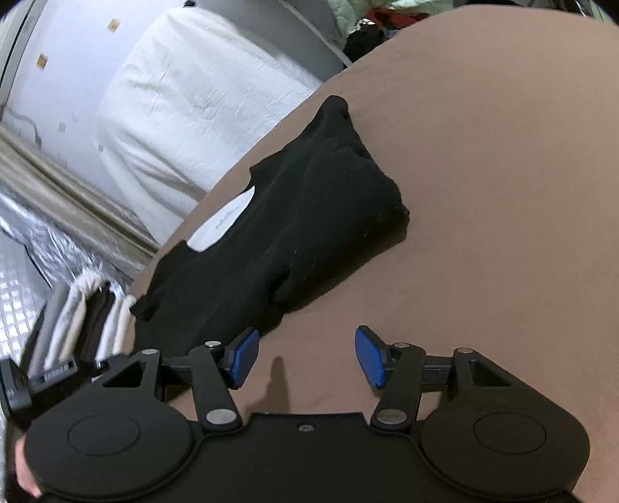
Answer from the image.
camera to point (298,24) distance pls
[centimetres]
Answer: 67.9
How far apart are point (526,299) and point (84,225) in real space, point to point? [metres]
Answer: 1.541
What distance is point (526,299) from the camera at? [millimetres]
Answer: 97
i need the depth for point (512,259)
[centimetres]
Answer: 11.0
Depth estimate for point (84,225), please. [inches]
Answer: 42.5
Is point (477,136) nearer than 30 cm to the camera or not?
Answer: Yes
